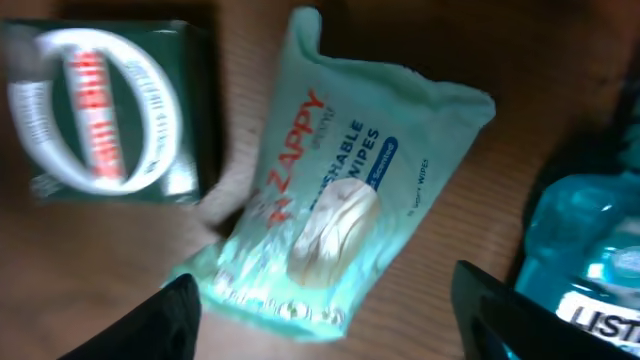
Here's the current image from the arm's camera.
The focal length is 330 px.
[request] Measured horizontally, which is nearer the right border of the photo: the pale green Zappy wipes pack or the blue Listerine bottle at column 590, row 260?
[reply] the blue Listerine bottle
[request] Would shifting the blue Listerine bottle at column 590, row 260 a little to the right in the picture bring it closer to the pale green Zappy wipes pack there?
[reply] no
